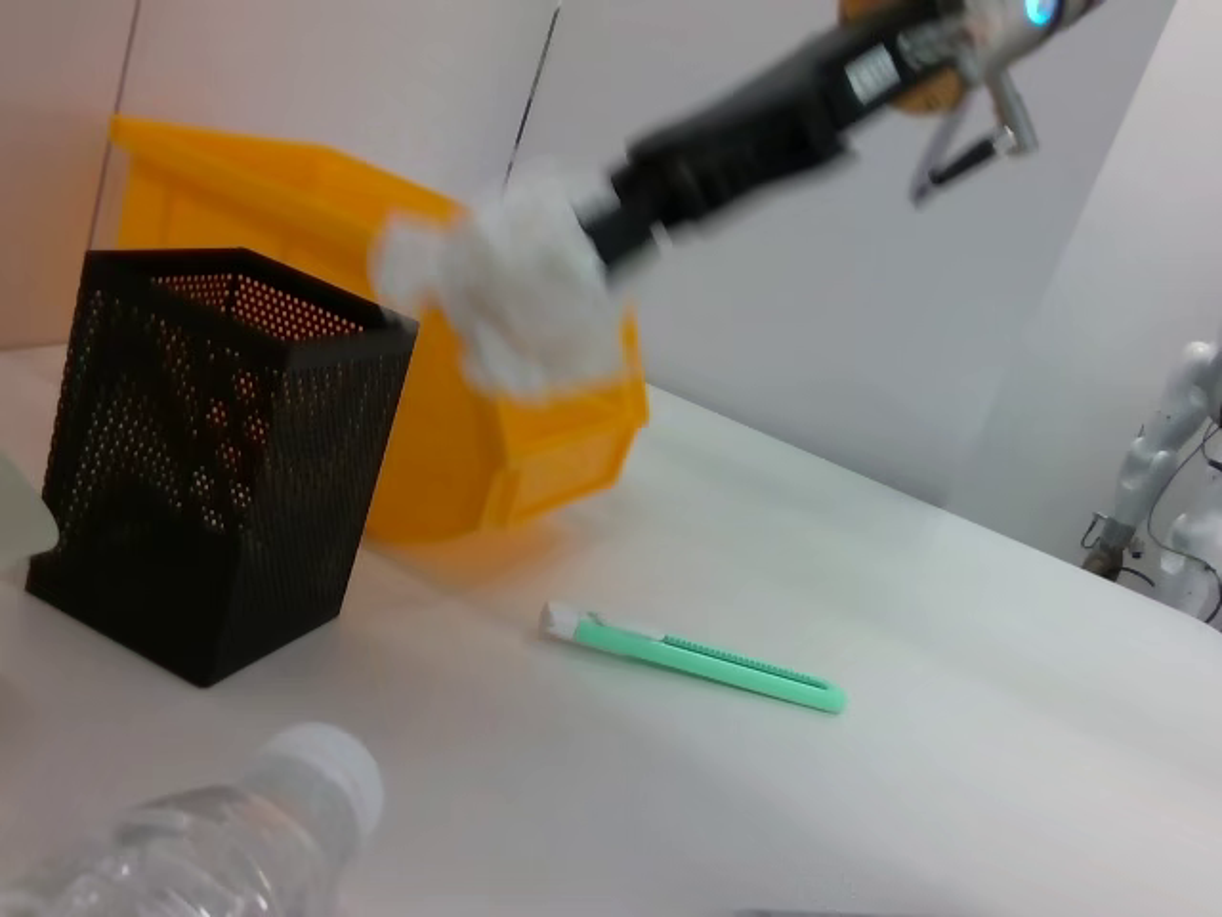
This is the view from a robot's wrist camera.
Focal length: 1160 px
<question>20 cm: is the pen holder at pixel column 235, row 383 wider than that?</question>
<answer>No</answer>
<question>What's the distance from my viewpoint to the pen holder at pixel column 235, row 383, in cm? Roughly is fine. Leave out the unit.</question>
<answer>32</answer>
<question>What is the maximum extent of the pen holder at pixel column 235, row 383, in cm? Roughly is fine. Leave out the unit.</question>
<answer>13</answer>
